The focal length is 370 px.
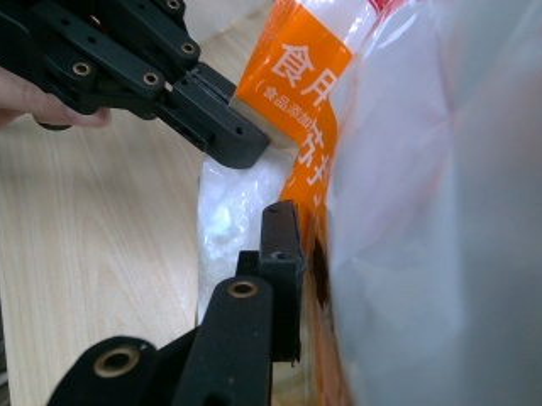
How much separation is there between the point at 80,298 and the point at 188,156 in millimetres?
110

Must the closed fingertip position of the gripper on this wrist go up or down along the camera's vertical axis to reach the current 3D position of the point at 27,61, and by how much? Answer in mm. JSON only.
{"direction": "up", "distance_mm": 57}

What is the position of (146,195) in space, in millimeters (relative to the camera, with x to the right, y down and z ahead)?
(-82, -5, 242)

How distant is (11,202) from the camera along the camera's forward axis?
0.271 m

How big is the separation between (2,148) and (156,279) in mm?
203

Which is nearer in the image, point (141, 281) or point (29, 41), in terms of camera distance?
point (29, 41)

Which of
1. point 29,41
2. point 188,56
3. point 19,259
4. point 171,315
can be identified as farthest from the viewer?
point 19,259

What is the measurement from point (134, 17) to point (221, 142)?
6.4 centimetres

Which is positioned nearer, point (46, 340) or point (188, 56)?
point (188, 56)

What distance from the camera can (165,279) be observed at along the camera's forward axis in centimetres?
21.0

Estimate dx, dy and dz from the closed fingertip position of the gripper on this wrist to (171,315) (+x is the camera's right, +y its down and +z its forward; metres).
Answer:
(-0.062, 0.054, 0.086)

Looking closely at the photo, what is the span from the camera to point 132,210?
0.784 ft

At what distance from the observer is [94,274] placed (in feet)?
0.733

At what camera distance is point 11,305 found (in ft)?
0.749

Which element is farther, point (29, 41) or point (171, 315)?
point (171, 315)

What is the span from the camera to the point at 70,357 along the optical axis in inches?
7.96

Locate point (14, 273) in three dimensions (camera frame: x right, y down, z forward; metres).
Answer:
(-0.168, 0.046, 0.240)

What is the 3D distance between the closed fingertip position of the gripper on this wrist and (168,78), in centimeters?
9.1

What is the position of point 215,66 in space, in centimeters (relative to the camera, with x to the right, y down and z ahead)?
(-4.2, -10.5, 28.3)

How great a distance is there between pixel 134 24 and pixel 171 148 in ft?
0.369

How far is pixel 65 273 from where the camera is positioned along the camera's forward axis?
230 mm

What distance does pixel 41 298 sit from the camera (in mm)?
225

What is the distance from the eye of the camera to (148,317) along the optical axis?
20.2 centimetres

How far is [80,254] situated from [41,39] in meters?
0.145

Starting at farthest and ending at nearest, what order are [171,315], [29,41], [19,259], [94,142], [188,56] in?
[94,142], [19,259], [171,315], [188,56], [29,41]
